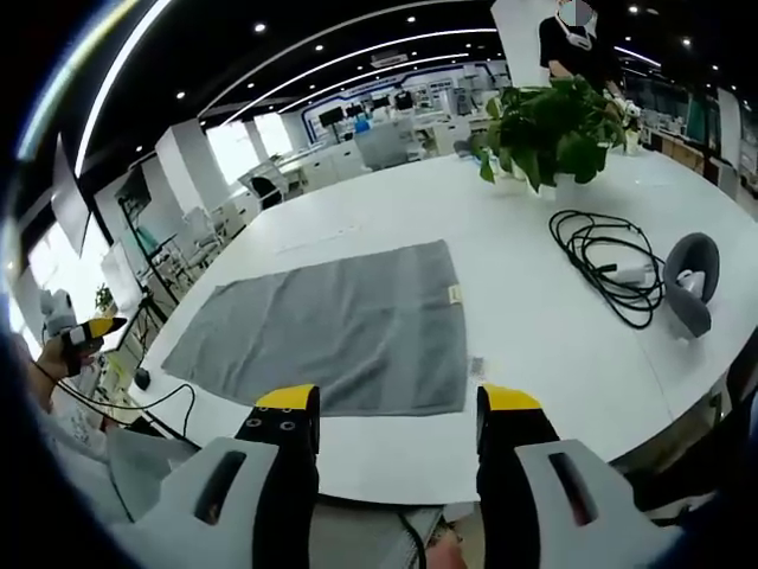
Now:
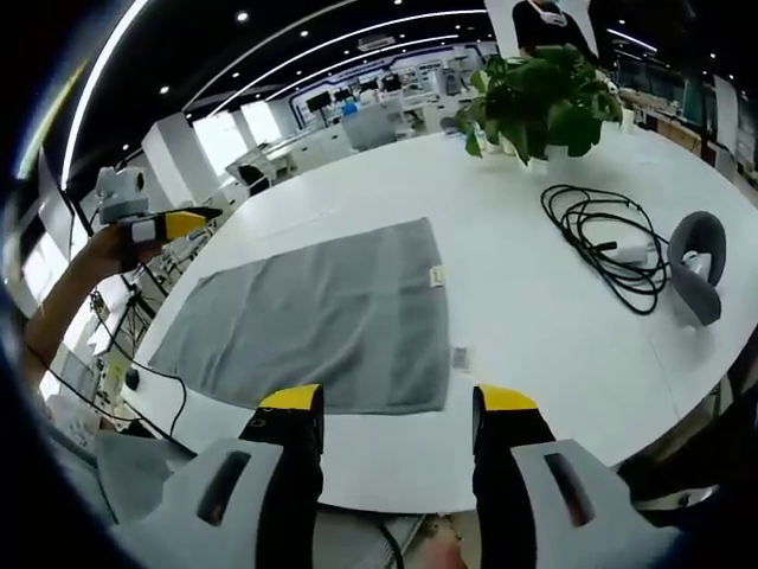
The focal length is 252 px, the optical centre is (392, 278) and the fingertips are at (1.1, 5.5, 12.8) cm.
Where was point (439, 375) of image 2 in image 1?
[458, 381]
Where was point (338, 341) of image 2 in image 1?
[363, 351]
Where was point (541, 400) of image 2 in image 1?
[548, 403]
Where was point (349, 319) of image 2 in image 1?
[374, 331]
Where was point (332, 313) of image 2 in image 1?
[357, 326]
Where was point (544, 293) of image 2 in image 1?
[550, 310]
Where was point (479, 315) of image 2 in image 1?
[493, 329]
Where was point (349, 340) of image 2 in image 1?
[375, 351]
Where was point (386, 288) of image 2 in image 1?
[408, 304]
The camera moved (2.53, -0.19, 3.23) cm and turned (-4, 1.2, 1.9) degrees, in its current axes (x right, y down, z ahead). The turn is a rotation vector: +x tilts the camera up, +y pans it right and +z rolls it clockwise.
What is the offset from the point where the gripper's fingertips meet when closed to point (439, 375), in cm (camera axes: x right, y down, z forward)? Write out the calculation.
Match in image 1: (458, 381)
Lens distortion: too large to triangulate
Depth by eye ≈ 24.0 cm
Right of the camera ≈ 4.8 cm
Down from the camera ≈ 9.9 cm
From the fingertips = (right, down, depth) - fingertips = (4.8, 9.9, 24.0) - (1.1, 5.5, 12.8) = (3.7, 4.4, 11.2) cm
Is that point where the fingertips would close? no
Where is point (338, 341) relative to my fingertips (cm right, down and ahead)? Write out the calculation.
Match in image 1: (363, 351)
Lens distortion: too large to triangulate
Depth by eye ≈ 30.8 cm
Right of the camera ≈ -6.9 cm
Down from the camera ≈ 8.0 cm
From the fingertips = (right, down, depth) - fingertips = (-6.9, 8.0, 30.8) - (1.1, 5.5, 12.8) = (-8.0, 2.5, 18.0) cm
Is that point where the fingertips would close? no
